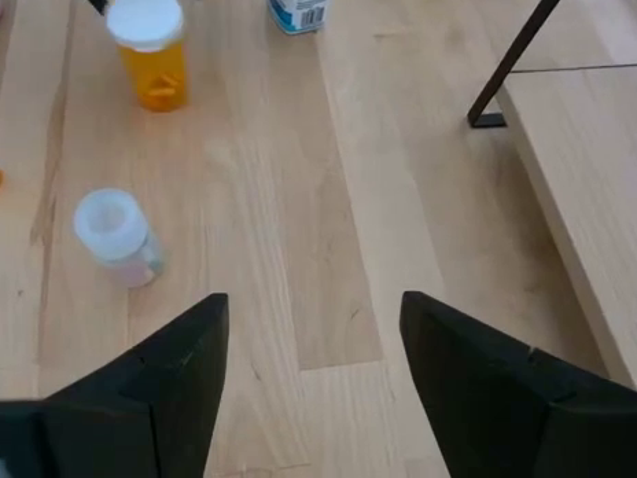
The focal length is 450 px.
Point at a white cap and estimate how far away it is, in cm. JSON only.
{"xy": [146, 15], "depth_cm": 26.1}
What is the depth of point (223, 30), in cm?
34.8
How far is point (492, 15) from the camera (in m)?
0.37
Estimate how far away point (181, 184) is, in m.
0.29
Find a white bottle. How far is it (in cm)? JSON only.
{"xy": [111, 228], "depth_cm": 20.8}
